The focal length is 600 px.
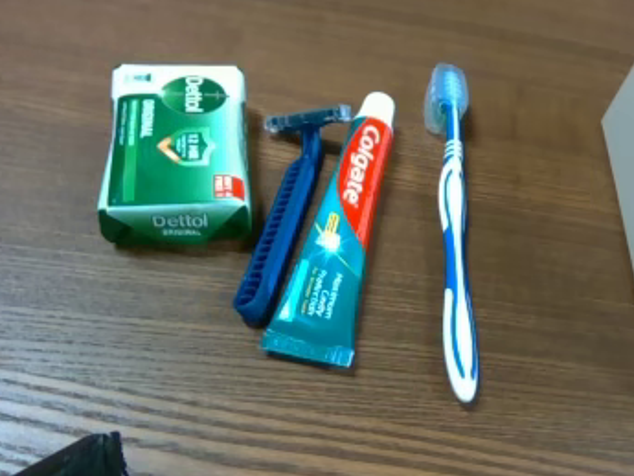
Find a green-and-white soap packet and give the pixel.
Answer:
(175, 155)

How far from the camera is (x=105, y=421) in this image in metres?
0.216

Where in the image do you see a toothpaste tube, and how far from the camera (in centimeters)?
(333, 234), 25.0 centimeters

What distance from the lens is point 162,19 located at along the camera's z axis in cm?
35.7

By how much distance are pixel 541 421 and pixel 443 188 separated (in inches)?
4.39

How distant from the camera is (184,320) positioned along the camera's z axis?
24.1 centimetres

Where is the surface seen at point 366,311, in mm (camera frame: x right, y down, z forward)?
(21, 31, 247)

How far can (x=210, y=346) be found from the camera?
23.5 cm

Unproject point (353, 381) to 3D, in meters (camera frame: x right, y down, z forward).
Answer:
(0.015, 0.055, 0.229)

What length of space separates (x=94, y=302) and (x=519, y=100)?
250mm

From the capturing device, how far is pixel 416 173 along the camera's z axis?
0.977ft

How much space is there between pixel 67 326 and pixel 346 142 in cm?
13.8

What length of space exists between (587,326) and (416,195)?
0.331 feet

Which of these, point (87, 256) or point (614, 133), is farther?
point (614, 133)

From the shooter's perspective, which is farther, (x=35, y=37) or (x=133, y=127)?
(x=35, y=37)

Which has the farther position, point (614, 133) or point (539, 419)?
point (614, 133)

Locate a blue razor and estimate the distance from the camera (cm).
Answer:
(280, 223), 25.7 cm

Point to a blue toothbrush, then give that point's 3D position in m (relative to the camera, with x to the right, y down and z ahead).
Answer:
[454,234], at (0.061, -0.002, 0.258)

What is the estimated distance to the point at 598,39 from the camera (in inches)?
15.36

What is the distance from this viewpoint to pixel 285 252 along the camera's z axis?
0.822ft

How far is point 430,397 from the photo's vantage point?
226mm
